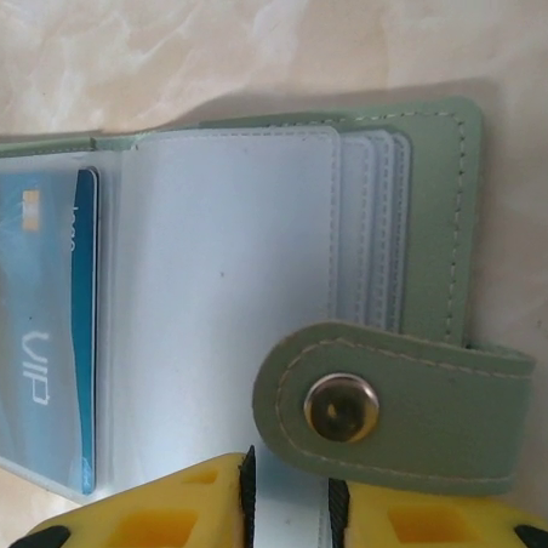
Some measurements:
**Turn the photo upside down with a half-turn. Is the wallet then to the left or right of the blue card at <35, 245>?**
left

**Turned upside down, would this picture show the blue card at <35, 245> on the gripper's left?**
no

